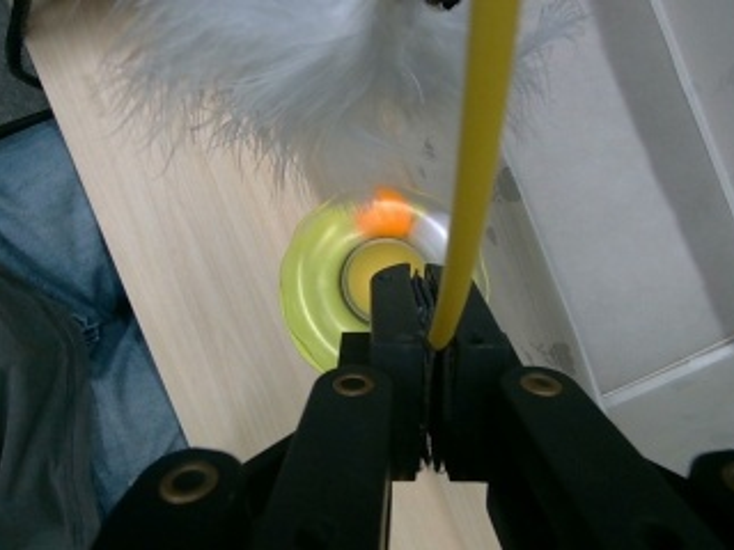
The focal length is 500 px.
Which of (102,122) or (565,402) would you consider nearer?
(565,402)

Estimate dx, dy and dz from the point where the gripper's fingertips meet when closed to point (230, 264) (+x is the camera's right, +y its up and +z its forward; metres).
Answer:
(-0.128, 0.015, 0.320)

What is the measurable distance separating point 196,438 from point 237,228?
0.605ft

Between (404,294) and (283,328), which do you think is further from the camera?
(283,328)

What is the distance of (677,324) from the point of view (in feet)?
1.469

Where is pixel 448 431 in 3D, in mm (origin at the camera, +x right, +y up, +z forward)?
(14, -26, 83)

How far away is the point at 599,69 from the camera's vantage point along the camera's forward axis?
17.58 inches

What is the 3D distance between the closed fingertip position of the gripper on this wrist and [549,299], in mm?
163

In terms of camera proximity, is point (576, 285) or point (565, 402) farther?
point (576, 285)

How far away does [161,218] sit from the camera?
1.409ft

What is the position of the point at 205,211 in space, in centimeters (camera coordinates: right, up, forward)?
(-13.9, 5.5, 43.2)

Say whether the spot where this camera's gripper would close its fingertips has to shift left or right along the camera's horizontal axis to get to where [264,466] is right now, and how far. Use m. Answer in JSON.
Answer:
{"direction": "left", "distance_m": 0.024}

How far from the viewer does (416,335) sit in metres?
0.086

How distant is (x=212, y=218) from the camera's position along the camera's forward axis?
43.2 cm

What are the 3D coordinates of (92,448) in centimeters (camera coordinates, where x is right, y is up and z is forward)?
(-24.4, -15.5, 44.5)

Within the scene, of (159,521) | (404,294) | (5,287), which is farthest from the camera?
(5,287)

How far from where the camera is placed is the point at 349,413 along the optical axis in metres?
0.068

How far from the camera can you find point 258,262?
1.422 feet

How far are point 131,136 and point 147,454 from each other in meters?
0.284

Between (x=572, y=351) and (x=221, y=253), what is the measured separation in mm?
298

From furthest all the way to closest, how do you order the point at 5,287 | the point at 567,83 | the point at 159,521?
the point at 567,83
the point at 5,287
the point at 159,521

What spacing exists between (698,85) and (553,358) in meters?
0.343

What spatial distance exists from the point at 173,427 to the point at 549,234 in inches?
15.03

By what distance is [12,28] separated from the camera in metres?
0.419

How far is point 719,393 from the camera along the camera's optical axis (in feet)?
1.293

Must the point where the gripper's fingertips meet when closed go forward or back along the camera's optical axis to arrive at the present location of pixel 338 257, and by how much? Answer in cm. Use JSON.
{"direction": "forward", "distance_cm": 6.2}

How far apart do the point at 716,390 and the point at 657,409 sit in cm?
4.7
